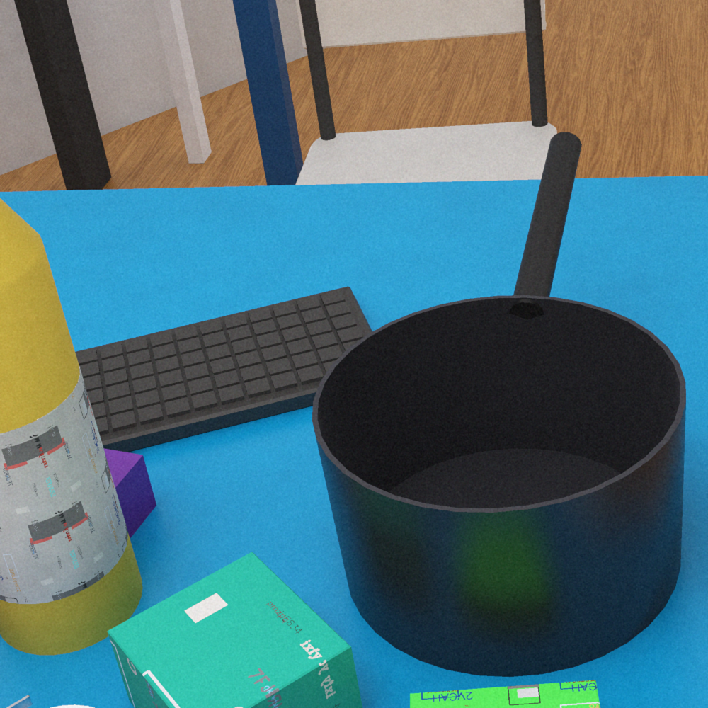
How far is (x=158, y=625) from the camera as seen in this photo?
69.8 cm

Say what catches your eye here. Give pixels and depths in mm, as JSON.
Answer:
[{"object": "pot", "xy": [504, 442], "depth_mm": 862}]

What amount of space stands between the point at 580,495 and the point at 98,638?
29.9 centimetres

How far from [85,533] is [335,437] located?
0.15m

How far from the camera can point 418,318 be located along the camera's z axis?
31.72 inches

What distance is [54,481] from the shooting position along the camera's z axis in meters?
0.71

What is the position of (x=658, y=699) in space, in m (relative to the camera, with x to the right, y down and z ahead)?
(0.154, 0.175, 0.683)

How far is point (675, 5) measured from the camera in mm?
4057

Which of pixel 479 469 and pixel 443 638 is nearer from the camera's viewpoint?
pixel 443 638

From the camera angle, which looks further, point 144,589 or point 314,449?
point 314,449

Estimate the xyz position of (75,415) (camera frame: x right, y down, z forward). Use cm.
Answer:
(-14.7, 3.3, 71.3)

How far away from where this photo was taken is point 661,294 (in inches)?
39.43

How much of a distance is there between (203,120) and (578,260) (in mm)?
2597

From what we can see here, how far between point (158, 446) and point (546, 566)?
349 mm

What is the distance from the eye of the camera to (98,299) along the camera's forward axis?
1110 millimetres

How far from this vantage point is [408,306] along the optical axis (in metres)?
1.04

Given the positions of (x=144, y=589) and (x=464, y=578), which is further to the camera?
(x=144, y=589)

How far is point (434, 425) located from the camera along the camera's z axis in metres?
0.85
